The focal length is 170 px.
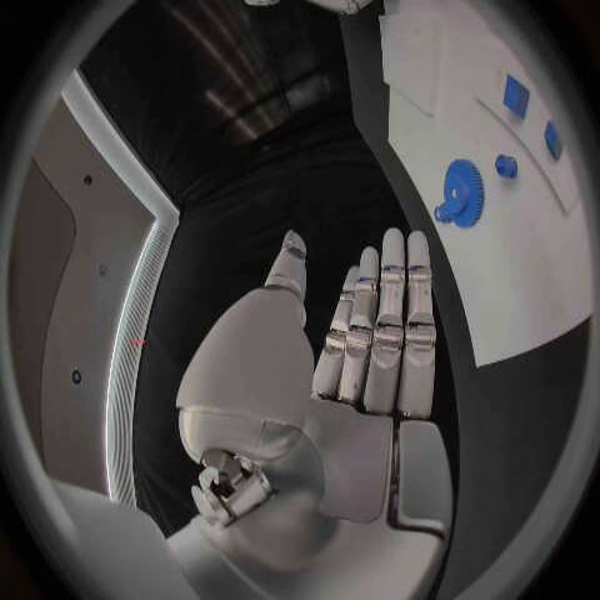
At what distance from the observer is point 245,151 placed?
1.034 metres

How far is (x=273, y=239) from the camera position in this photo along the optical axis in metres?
0.891

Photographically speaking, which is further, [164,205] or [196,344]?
[164,205]

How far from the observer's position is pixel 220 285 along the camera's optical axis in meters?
0.940

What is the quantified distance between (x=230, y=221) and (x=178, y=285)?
1.941 feet

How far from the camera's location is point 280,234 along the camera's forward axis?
2.871ft

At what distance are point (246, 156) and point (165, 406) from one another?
5.145 feet

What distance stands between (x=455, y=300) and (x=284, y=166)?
1184 millimetres

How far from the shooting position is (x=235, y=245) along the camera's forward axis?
3.231 ft

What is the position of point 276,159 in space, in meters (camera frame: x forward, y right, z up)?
(1.087, -0.190, 0.840)

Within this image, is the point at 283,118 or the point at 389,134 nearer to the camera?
the point at 389,134

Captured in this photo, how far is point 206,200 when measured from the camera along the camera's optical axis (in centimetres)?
130.8

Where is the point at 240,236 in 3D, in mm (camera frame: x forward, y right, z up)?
(990, -386, 320)

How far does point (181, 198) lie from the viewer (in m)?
1.310

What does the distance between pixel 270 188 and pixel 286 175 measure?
0.126 metres

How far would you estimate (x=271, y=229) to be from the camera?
914 millimetres

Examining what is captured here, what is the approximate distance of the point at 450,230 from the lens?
164 millimetres

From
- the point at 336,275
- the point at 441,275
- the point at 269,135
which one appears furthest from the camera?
the point at 269,135

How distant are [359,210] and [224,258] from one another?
2.676ft

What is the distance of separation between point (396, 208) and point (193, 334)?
4.153 feet

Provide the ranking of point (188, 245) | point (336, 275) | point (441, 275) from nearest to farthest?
point (441, 275), point (336, 275), point (188, 245)

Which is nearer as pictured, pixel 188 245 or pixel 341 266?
pixel 341 266

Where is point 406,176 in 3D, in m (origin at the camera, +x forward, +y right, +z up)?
(0.246, 0.191, 0.182)
